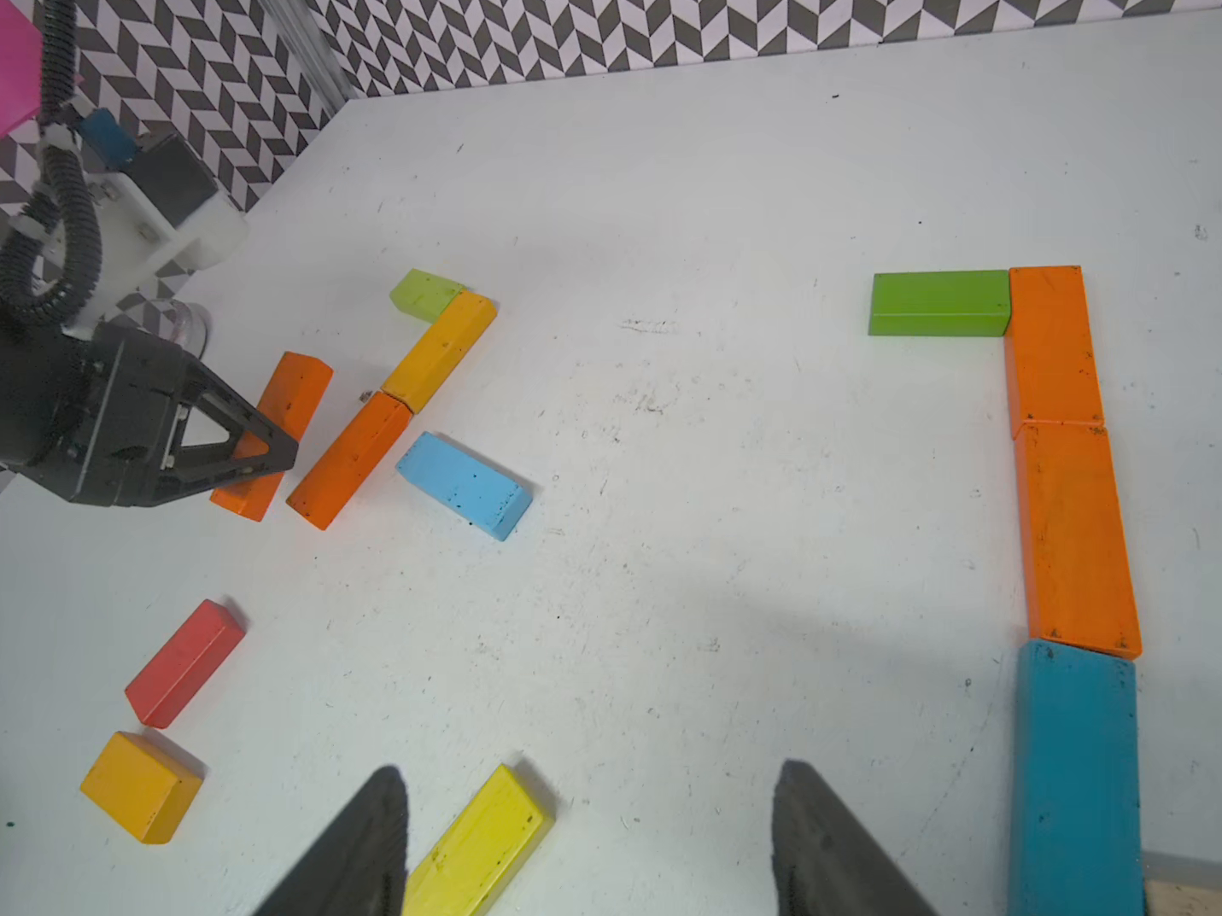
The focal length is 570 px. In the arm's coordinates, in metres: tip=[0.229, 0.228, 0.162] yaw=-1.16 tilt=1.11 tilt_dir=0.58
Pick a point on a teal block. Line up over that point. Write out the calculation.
Teal block: pixel (1072, 786)
Spot straight below the gripper: (696, 861)
Error right in the image ~ 0.120 m
Error up in the image ~ 0.017 m
Image right, in the arm's axes = (cos(yaw), sin(yaw)) = (cos(-1.16), sin(-1.16)) = (0.399, -0.917)
Image up, in the arm's axes = (-sin(yaw), cos(yaw)) = (0.917, 0.399)
Move = error right * image right + error up * image up = 0.120 * (0.399, -0.917) + 0.017 * (0.917, 0.399) = (0.063, -0.103) m
New position = tip + move = (0.229, 0.228) + (0.063, -0.103) = (0.292, 0.125) m
Length of the move = sqrt(0.063**2 + (-0.103)**2) = 0.121 m
Lined up before moving (within 0.02 m)? 0.121 >= 0.02, so no
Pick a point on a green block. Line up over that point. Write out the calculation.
Green block: pixel (937, 303)
Spot straight below the gripper: (696, 861)
Error right in the image ~ 0.148 m
Error up in the image ~ 0.214 m
Image right, in the arm's axes = (cos(yaw), sin(yaw)) = (cos(-1.16), sin(-1.16)) = (0.399, -0.917)
Image up, in the arm's axes = (-sin(yaw), cos(yaw)) = (0.917, 0.399)
Move = error right * image right + error up * image up = 0.148 * (0.399, -0.917) + 0.214 * (0.917, 0.399) = (0.255, -0.050) m
New position = tip + move = (0.229, 0.228) + (0.255, -0.050) = (0.484, 0.178) m
Length of the move = sqrt(0.255**2 + (-0.050)**2) = 0.260 m
Lined up before moving (within 0.02 m)? 0.260 >= 0.02, so no
